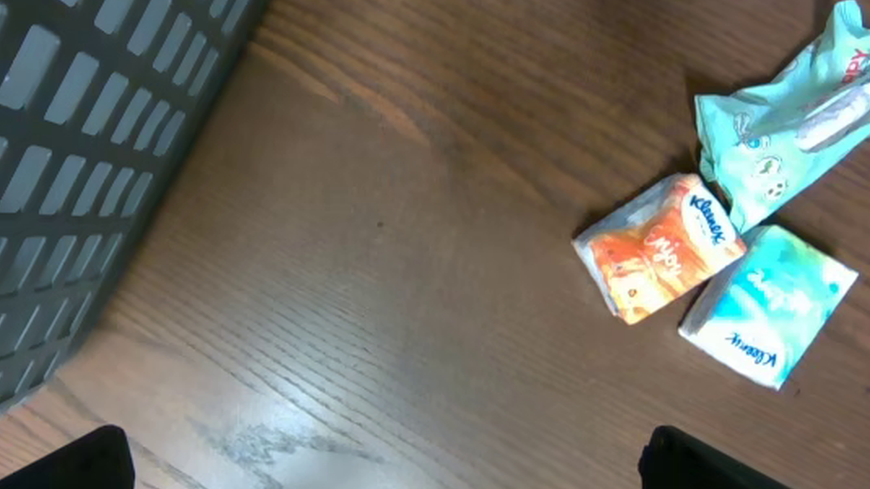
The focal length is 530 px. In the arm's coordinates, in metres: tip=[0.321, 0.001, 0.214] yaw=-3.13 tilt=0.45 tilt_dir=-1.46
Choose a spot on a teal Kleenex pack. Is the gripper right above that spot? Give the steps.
Teal Kleenex pack: at (765, 304)
Spot straight below the gripper: (396, 328)
Offset right in the picture ≈ 0.192 m
Offset up in the picture ≈ 0.020 m
Picture right, in the arm's axes = (cos(yaw), sin(yaw)) = (cos(-3.13), sin(-3.13)) = (-1.000, -0.012)
Picture up, in the arm's axes = (-sin(yaw), cos(yaw)) = (0.012, -1.000)
Move = offset right * picture right + offset up * picture up = 0.192 * (-1.000, -0.012) + 0.020 * (0.012, -1.000) = (-0.192, -0.022) m
New position = tip + move = (0.321, 0.001) + (-0.192, -0.022) = (0.129, -0.021) m
Distance to move = sqrt((-0.192)^2 + (-0.022)^2) = 0.193 m
Lined up (within 0.02 m)? 0.193 >= 0.02, so no
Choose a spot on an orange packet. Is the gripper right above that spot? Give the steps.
Orange packet: at (661, 246)
Spot straight below the gripper: (396, 328)
Offset right in the picture ≈ 0.137 m
Offset up in the picture ≈ 0.049 m
Picture right, in the arm's axes = (cos(yaw), sin(yaw)) = (cos(-3.13), sin(-3.13)) = (-1.000, -0.012)
Picture up, in the arm's axes = (-sin(yaw), cos(yaw)) = (0.012, -1.000)
Move = offset right * picture right + offset up * picture up = 0.137 * (-1.000, -0.012) + 0.049 * (0.012, -1.000) = (-0.136, -0.051) m
New position = tip + move = (0.321, 0.001) + (-0.136, -0.051) = (0.185, -0.050) m
Distance to move = sqrt((-0.136)^2 + (-0.051)^2) = 0.145 m
Lined up (within 0.02 m)? 0.145 >= 0.02, so no
